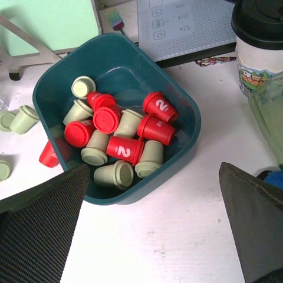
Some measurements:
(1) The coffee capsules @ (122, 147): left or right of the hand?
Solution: left
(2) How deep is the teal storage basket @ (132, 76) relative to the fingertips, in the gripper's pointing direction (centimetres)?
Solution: 24 centimetres
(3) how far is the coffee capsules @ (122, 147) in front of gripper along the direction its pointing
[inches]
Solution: 4 inches
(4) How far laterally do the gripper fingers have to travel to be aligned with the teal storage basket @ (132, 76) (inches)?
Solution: left by 1 inch
